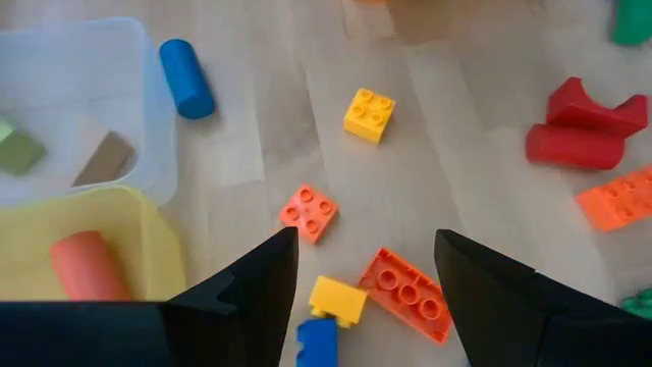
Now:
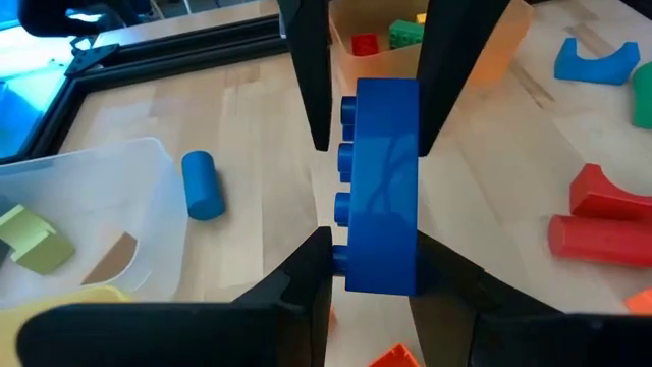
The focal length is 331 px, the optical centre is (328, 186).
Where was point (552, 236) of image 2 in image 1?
[531, 142]
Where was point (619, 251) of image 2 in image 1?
[584, 156]
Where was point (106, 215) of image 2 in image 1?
[74, 111]
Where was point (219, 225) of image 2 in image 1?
[210, 124]
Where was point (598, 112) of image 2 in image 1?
[584, 25]
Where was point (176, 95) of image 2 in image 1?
out of view
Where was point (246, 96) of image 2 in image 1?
out of view
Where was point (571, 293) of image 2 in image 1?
[538, 191]
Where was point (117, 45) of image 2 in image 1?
out of view
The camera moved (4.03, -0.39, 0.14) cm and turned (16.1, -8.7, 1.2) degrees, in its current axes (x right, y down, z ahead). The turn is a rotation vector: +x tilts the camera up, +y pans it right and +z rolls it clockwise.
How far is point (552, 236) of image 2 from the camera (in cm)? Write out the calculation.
Same point in image 1: (531, 142)
Lens distortion: small
With the camera's turn undone = (531, 142) rotated by (-16.1, 8.7, -1.2) degrees = (608, 231)
Parallax in x = 608 - 552 = 56 px
Pixels from centre = 608 - 328 = 280 px
Depth = (focal length * move right - pixels from centre * move ahead) / parallax = (331 * 4.03 - 280 * 0.14) / 56 = (1333.93 - 39.2) / 56 = 1294.73 / 56 = 23.1 cm
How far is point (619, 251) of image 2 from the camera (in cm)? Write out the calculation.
Same point in image 1: (584, 156)
Lens distortion: small
With the camera's turn undone = (584, 156) rotated by (-16.1, 8.7, -1.2) degrees = (680, 246)
Parallax in x = 680 - 619 = 61 px
Pixels from centre = 680 - 328 = 352 px
Depth = (focal length * move right - pixels from centre * move ahead) / parallax = (331 * 4.03 - 352 * 0.14) / 61 = (1333.93 - 49.28) / 61 = 1284.65 / 61 = 21.1 cm
